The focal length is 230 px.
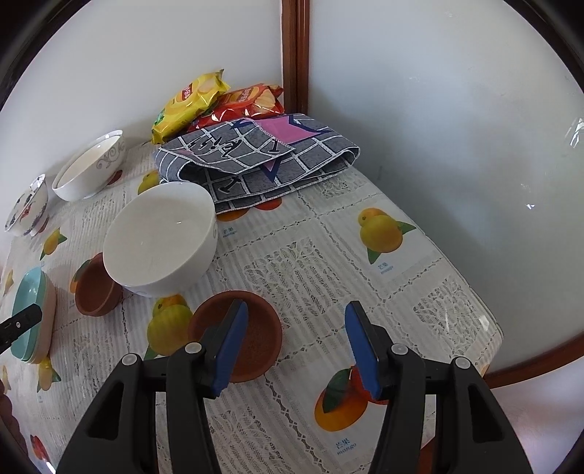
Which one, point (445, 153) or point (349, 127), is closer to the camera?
point (445, 153)

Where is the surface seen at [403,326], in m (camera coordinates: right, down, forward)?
(0.098, 0.072, 0.182)

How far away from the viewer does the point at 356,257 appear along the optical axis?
0.227 metres

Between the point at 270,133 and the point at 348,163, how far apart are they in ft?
0.409

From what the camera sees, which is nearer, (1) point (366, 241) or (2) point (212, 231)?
(2) point (212, 231)

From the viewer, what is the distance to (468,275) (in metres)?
0.329

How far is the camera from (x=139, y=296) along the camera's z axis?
193 millimetres

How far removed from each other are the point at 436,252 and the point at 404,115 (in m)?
0.256

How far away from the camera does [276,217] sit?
256 mm

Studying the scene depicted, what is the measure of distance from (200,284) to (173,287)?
4.7 centimetres

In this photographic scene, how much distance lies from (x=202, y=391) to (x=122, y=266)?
6.58 inches

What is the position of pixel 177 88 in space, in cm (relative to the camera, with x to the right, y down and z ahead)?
(-28.5, -38.2, 37.9)

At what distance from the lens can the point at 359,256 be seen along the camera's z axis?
0.228 meters

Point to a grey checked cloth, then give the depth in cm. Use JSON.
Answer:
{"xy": [256, 160], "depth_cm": 26.8}

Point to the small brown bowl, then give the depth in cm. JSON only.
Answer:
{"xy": [256, 335], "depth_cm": 15.7}

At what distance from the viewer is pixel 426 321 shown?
0.600 ft

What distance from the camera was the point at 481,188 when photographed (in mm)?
249

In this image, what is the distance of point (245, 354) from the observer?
0.489 feet

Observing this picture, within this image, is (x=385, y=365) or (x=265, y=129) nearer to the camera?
(x=385, y=365)
